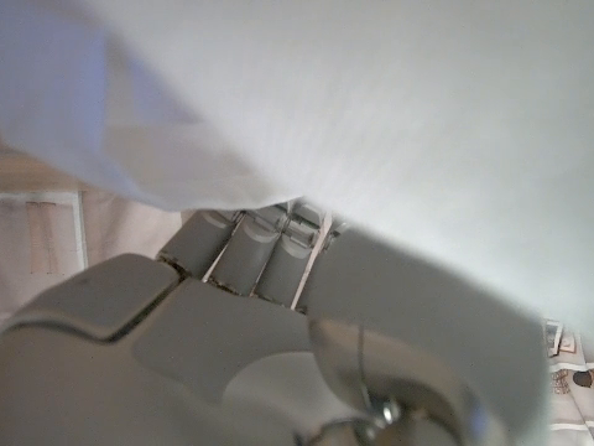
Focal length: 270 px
> How far away does the spot at pixel (x=34, y=266) sit from the point where this was shot? A rough figure will do. Answer in a sentence.
The spot at pixel (x=34, y=266) sits about 50 centimetres away.
> Camera-to-spot at pixel (x=42, y=284) range? A rough figure will do. Tell me briefly.
Looks like 50 centimetres.
> What's the z-distance of the spot at pixel (x=115, y=250) from the camera? A rough figure will do. Tell me briefly.
54 centimetres.
> Say how far the spot at pixel (x=64, y=221) is from the spot at pixel (x=14, y=273). A rough figure will do. Tell me briefly.
Roughly 12 centimetres.
> How far is the spot at pixel (x=8, y=240) from me, looking through this camera? A rough figure will do. Tell me briefly.
49 centimetres, roughly.
> Estimate depth: the spot at pixel (x=14, y=273). A rough figure will do. Tell me briefly.
49 centimetres from the camera.
